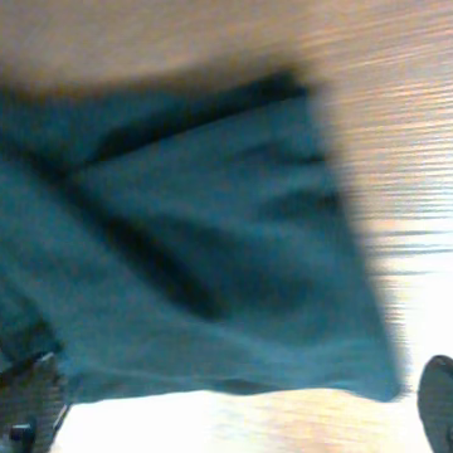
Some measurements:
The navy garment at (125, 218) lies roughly 139 millimeters from the fingertips.
